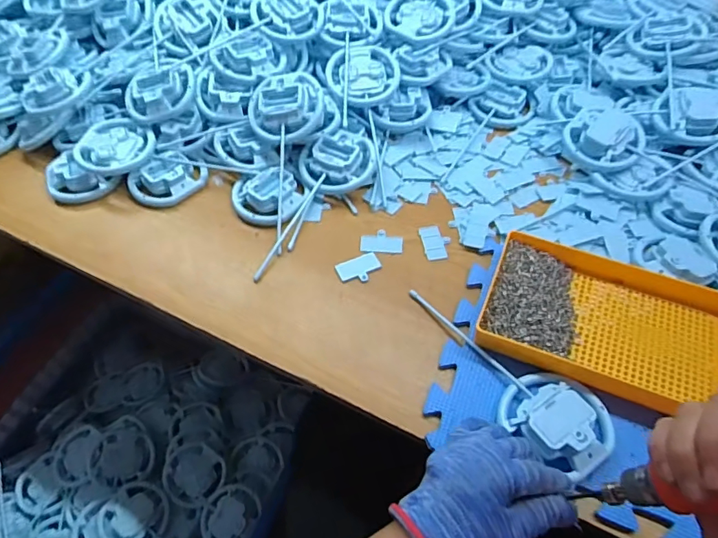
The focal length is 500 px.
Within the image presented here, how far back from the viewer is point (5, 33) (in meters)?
0.820

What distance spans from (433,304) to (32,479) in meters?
0.840

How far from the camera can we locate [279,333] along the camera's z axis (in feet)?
1.839

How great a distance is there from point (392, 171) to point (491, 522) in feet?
1.617

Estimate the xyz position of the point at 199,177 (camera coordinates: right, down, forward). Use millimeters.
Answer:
(-225, -129, 705)

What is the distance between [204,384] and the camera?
3.390 feet

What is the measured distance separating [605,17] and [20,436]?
138.1 cm

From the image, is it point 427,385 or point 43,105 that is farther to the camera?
point 43,105

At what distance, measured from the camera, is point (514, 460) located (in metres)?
0.369

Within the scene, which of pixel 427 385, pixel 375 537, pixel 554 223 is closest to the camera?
pixel 375 537

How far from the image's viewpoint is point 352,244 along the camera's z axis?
0.637m

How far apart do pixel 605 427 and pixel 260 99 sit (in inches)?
22.13

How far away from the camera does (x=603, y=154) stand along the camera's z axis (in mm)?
682

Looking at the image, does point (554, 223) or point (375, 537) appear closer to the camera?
point (375, 537)

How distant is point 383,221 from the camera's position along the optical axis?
26.06 inches

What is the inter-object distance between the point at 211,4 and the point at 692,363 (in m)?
0.800

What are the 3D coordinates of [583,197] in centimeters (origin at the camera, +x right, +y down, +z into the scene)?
(30.0, -9.6, 66.8)

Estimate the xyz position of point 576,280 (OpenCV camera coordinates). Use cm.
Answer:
(25.6, 1.4, 59.0)

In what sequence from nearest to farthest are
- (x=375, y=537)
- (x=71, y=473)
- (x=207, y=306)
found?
(x=375, y=537)
(x=207, y=306)
(x=71, y=473)

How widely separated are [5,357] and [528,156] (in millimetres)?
1074

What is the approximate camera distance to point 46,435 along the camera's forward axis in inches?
42.73

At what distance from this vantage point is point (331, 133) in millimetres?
690
